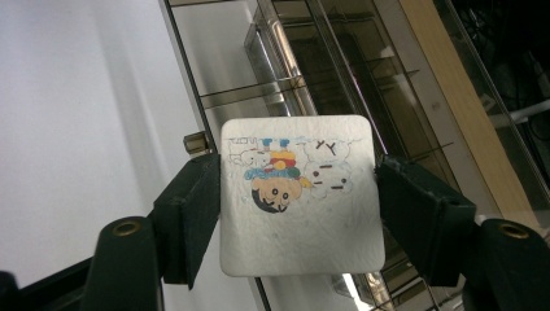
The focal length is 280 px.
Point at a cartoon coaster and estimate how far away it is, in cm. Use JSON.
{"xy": [302, 226], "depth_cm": 8.9}
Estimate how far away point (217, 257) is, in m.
0.209
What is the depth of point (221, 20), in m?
0.265
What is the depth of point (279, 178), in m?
0.092
